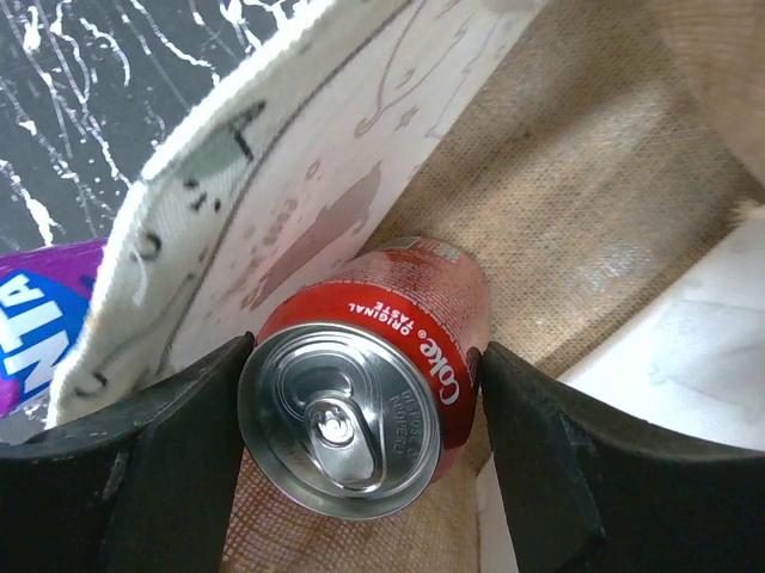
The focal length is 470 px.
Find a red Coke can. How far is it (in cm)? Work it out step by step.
Position in the image: (360, 387)
Opposite edges: (254, 354), (476, 394)
Size in pixels = √((476 - 254)² + (394 - 354)²) = 226 px
Actual size ≈ 5.7 cm
Depth = focal length × actual size / size in pixels = 470 × 5.7 / 226 = 11.9 cm
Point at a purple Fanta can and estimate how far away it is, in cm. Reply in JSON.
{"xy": [46, 283], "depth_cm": 19.0}
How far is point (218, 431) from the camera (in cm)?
11.2
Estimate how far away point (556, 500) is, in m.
0.087
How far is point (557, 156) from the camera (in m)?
0.187
